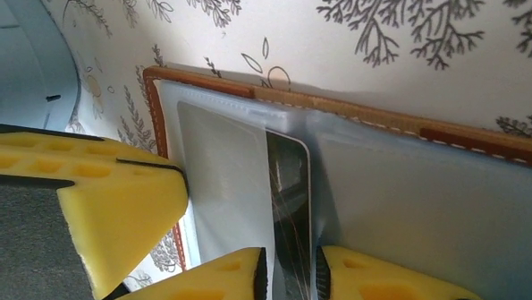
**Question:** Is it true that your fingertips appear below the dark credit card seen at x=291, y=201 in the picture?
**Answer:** yes

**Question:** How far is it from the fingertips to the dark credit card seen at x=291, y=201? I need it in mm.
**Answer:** 17 millimeters

